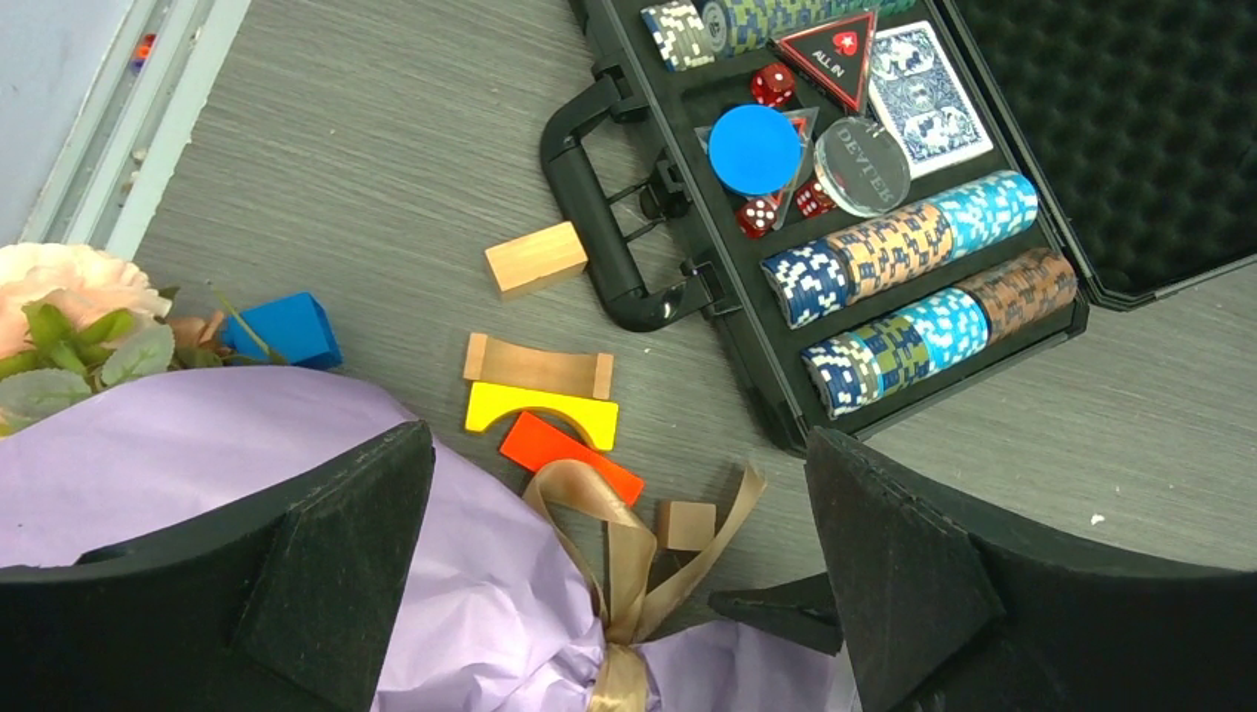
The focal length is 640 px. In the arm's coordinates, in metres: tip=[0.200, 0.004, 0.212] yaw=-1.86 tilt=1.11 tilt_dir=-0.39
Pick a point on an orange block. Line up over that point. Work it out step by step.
Orange block: pixel (538, 444)
Going straight down, the gripper lands at: (544, 473)
Offset right in the picture ≈ -0.003 m
Offset up in the picture ≈ 0.015 m
Picture right, in the arm's axes = (cos(yaw), sin(yaw)) = (cos(-1.86), sin(-1.86)) = (-0.285, -0.958)
Picture up, in the arm's axes = (-sin(yaw), cos(yaw)) = (0.958, -0.285)
Move = offset right * picture right + offset up * picture up = -0.003 * (-0.285, -0.958) + 0.015 * (0.958, -0.285) = (0.015, -0.001) m
Goal = tip + move = (0.200, 0.004) + (0.015, -0.001) = (0.215, 0.003) m
Distance to move = sqrt(0.015^2 + (-0.001)^2) = 0.015 m
Already lined up (within 0.02 m)? 0.015 < 0.02, so yes
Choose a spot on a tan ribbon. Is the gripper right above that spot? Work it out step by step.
Tan ribbon: pixel (569, 485)
Going straight down, the gripper lands at: (544, 473)
Offset right in the picture ≈ 0.013 m
Offset up in the picture ≈ -0.006 m
Picture right, in the arm's axes = (cos(yaw), sin(yaw)) = (cos(-1.86), sin(-1.86)) = (-0.285, -0.958)
Picture up, in the arm's axes = (-sin(yaw), cos(yaw)) = (0.958, -0.285)
Move = offset right * picture right + offset up * picture up = 0.013 * (-0.285, -0.958) + (-0.006) * (0.958, -0.285) = (-0.009, -0.011) m
Goal = tip + move = (0.200, 0.004) + (-0.009, -0.011) = (0.191, -0.007) m
Distance to move = sqrt((-0.009)^2 + (-0.011)^2) = 0.014 m
Lined up (within 0.02 m)? 0.014 < 0.02, so yes
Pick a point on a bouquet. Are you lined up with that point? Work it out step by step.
Bouquet: pixel (89, 334)
Going straight down, the gripper lands at: (544, 473)
Offset right in the picture ≈ -0.184 m
Offset up in the picture ≈ 0.048 m
Picture right, in the arm's axes = (cos(yaw), sin(yaw)) = (cos(-1.86), sin(-1.86)) = (-0.285, -0.958)
Picture up, in the arm's axes = (-sin(yaw), cos(yaw)) = (0.958, -0.285)
Move = offset right * picture right + offset up * picture up = -0.184 * (-0.285, -0.958) + 0.048 * (0.958, -0.285) = (0.098, 0.163) m
Goal = tip + move = (0.200, 0.004) + (0.098, 0.163) = (0.298, 0.167) m
Distance to move = sqrt(0.098^2 + 0.163^2) = 0.190 m
Lined up (within 0.02 m)? 0.190 >= 0.02, so no
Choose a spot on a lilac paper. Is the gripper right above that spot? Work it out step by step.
Lilac paper: pixel (186, 438)
Going straight down, the gripper lands at: (544, 473)
Offset right in the picture ≈ -0.135 m
Offset up in the picture ≈ 0.007 m
Picture right, in the arm's axes = (cos(yaw), sin(yaw)) = (cos(-1.86), sin(-1.86)) = (-0.285, -0.958)
Picture up, in the arm's axes = (-sin(yaw), cos(yaw)) = (0.958, -0.285)
Move = offset right * picture right + offset up * picture up = -0.135 * (-0.285, -0.958) + 0.007 * (0.958, -0.285) = (0.045, 0.127) m
Goal = tip + move = (0.200, 0.004) + (0.045, 0.127) = (0.245, 0.131) m
Distance to move = sqrt(0.045^2 + 0.127^2) = 0.135 m
Lined up (within 0.02 m)? 0.135 >= 0.02, so no
